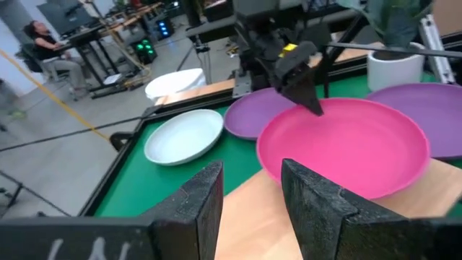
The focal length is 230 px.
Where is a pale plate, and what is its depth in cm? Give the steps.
Location: (182, 140)
Edge pixels: (145, 155), (223, 120)
Apparent size = sqrt((223 - 145)**2 + (155 - 120)**2) = 85 px
True size ~ 19.7 cm
Distance from the camera = focal length * true size / apparent size = 230 * 19.7 / 85 = 53.3 cm
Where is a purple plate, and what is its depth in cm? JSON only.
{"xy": [254, 110], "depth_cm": 57.0}
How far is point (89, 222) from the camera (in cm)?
3.5
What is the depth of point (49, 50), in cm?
357.8
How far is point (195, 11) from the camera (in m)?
0.94
